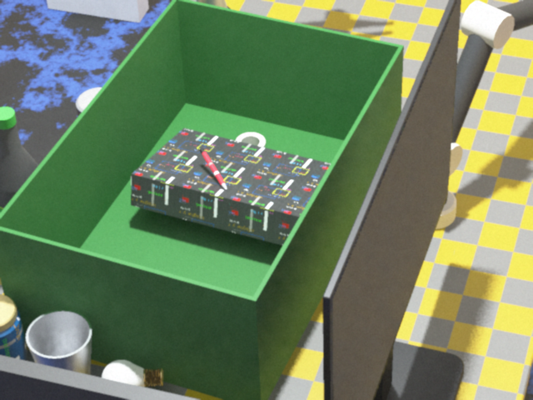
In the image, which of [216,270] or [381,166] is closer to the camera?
[381,166]

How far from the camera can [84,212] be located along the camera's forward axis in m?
2.246

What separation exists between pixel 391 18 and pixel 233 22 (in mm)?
449

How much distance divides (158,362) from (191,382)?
0.180 ft

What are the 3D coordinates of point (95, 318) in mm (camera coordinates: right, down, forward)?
(-241, 167, 2022)

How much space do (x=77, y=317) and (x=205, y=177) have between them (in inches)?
13.39

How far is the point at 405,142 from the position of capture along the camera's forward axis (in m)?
1.699

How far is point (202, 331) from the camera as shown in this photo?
1.945m

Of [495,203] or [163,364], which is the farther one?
[495,203]

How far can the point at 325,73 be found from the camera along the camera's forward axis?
7.747 feet

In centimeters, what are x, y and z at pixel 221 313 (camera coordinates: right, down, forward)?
(-5.9, 15.1, 190.5)

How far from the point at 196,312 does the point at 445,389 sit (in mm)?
374

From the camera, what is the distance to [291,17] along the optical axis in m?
2.723

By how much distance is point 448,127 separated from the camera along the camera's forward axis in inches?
78.86

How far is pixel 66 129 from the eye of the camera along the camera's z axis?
350.7 centimetres

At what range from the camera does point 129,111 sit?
2.314 metres

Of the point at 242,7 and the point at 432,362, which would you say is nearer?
the point at 432,362
